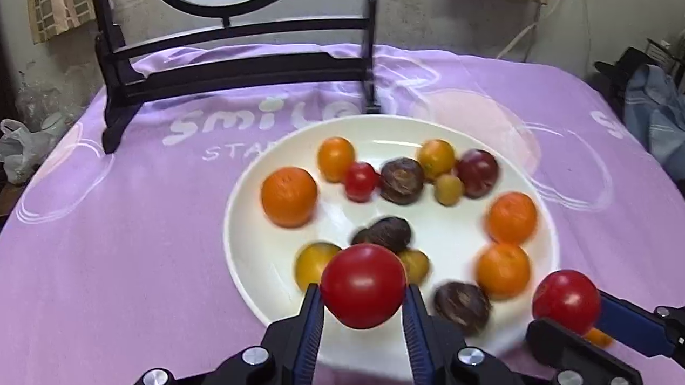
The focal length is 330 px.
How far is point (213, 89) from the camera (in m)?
0.378
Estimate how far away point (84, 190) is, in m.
0.276
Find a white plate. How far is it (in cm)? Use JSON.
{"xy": [259, 250], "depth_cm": 23.7}
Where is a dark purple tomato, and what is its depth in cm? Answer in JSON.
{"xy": [475, 167], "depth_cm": 27.6}
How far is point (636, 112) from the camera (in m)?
0.748
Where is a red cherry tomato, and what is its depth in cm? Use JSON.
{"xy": [361, 287], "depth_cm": 10.6}
